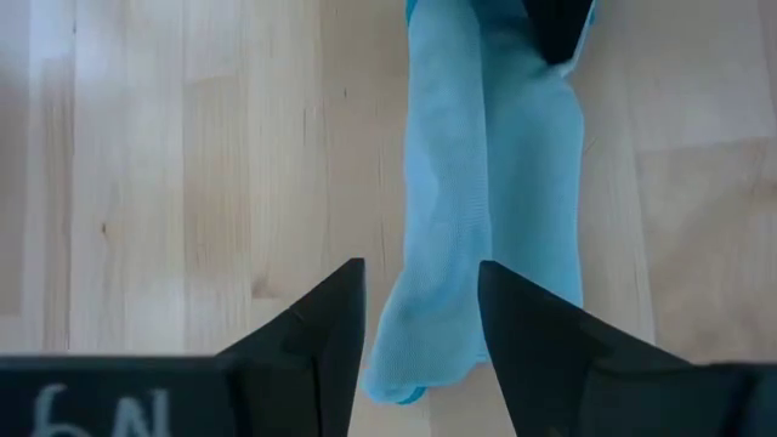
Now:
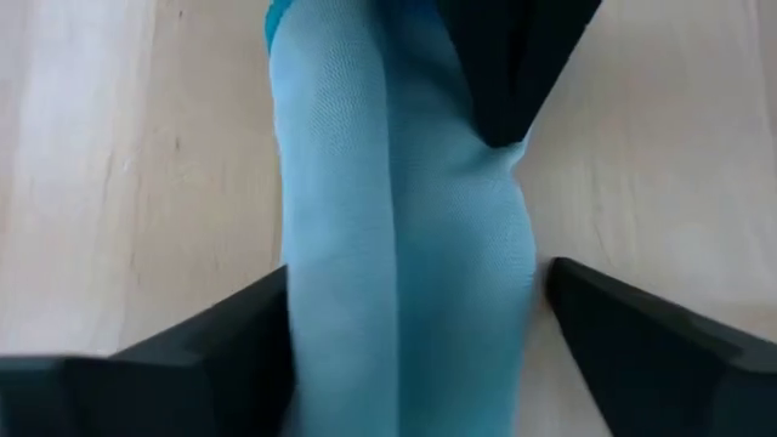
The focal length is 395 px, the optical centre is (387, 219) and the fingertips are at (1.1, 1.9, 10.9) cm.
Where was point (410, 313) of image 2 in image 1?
[497, 180]
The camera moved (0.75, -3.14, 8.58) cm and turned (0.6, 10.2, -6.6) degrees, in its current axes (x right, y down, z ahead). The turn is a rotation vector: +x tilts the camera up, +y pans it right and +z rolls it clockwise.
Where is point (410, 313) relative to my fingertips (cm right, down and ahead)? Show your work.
Match in image 1: (497, 180)
Lens distortion: small
Without the rotation = (497, 180) rotated by (-0.6, -10.2, 6.6) degrees = (428, 194)
Shift in y = 194 - 313 = -119 px
Pixels from centre = 194 - 219 = -25 px
Depth = (focal length * move down - pixels from centre * move ahead) / shift = (395 * (-3.14) - (-25) * 8.58) / (-119) = (-1240.3 - (-214.5)) / (-119) = -1025.8 / (-119) = 8.6 cm
Right of the camera = (x - centre x) * depth / focal length = (410 - 387) * 8.6 / 395 = 0.5 cm
Down from the camera = (y - centre y) * depth / focal length = (313 - 219) * 8.6 / 395 = 2.0 cm
From the fingertips = (right, down, depth) - fingertips = (0.5, 2.0, 8.6) - (1.1, 1.9, 10.9) = (-0.6, 0.1, -2.3) cm
Is that point where the fingertips would close? yes
